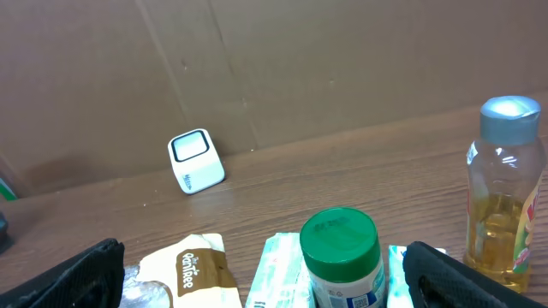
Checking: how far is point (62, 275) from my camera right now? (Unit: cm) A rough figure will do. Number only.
7
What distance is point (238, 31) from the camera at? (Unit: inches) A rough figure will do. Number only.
22
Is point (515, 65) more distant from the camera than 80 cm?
No
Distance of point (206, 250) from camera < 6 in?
No
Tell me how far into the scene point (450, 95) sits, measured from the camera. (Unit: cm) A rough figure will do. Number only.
54
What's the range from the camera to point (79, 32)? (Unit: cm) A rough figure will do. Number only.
59
